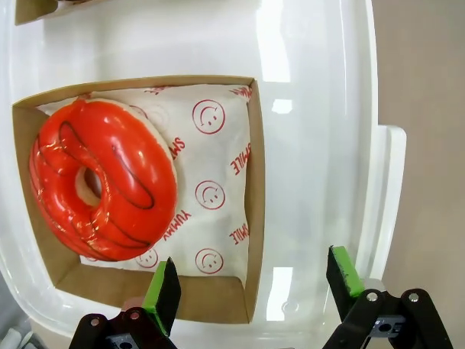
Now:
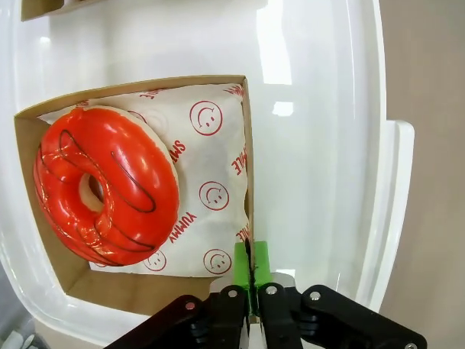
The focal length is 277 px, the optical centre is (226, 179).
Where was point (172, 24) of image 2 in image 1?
[167, 24]
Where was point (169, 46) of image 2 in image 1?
[165, 46]
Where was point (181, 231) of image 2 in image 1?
[174, 229]
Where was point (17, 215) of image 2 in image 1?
[12, 215]
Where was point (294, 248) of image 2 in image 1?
[288, 246]
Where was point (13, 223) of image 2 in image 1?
[8, 223]
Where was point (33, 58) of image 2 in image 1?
[29, 58]
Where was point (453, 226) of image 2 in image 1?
[446, 224]
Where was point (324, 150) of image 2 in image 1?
[318, 149]
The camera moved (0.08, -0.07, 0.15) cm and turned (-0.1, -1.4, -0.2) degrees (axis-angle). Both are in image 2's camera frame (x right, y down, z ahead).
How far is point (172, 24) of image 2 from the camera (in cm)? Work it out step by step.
In image 1: (167, 24)
Lens distortion: too large to triangulate
Depth by eye ~ 13.0 cm
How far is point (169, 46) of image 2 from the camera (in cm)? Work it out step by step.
In image 1: (165, 46)
Lens distortion: too large to triangulate
Depth by eye ~ 13.4 cm
